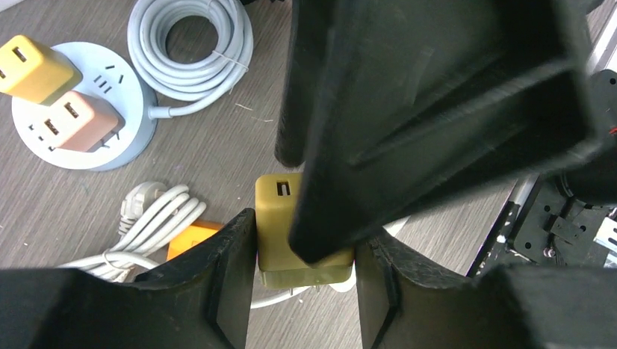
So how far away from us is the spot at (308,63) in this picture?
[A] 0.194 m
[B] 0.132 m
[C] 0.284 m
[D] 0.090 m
B

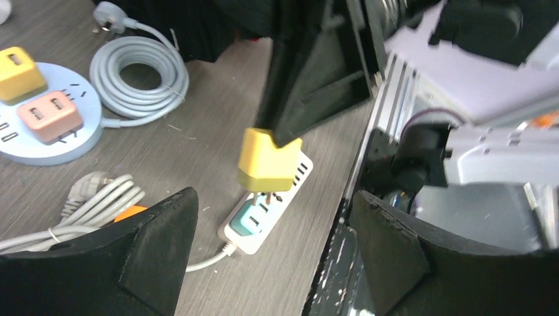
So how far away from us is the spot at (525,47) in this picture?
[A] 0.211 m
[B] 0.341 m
A

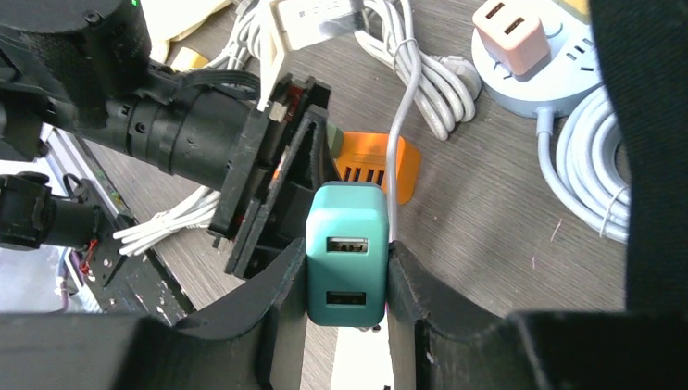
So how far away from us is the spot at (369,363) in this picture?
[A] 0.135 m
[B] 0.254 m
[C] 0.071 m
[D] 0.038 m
B

